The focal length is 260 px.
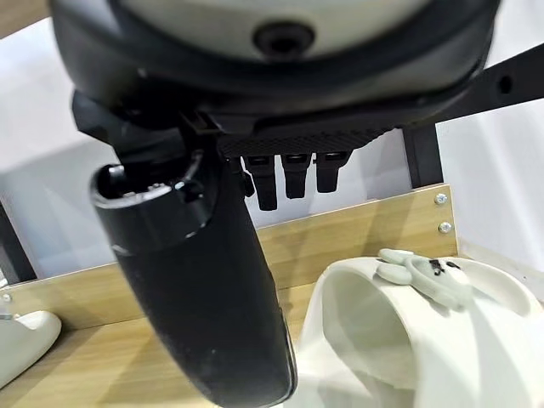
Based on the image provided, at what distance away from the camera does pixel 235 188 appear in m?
0.067

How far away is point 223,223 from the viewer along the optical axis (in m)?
0.062

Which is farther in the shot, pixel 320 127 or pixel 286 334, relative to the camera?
pixel 286 334

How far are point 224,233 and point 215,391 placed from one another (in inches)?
1.98

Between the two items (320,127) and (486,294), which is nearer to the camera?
(320,127)

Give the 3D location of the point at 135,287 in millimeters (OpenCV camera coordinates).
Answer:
(-33, 18, 62)

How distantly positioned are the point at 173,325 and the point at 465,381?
117mm

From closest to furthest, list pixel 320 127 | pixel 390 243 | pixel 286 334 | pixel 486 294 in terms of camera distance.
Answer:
1. pixel 320 127
2. pixel 286 334
3. pixel 486 294
4. pixel 390 243

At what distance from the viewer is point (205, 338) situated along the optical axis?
0.068m

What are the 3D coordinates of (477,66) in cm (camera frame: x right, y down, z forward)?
(4.2, -3.0, 5.3)

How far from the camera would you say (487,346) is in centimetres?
11.2

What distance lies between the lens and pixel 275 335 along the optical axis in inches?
3.10

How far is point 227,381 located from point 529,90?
0.147 m

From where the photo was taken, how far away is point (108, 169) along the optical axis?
0.061 meters

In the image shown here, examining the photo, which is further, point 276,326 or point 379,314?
point 379,314

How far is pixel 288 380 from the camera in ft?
0.282

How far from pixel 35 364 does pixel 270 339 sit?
1.356 feet

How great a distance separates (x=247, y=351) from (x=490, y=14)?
92mm

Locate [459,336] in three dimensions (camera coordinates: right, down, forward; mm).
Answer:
(83, 55, 115)

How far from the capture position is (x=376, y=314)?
0.484 ft

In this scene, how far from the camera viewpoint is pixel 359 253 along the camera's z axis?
25.8 centimetres

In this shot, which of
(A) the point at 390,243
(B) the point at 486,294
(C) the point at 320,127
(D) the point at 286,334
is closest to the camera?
(C) the point at 320,127

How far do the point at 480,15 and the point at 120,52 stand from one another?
0.195ft
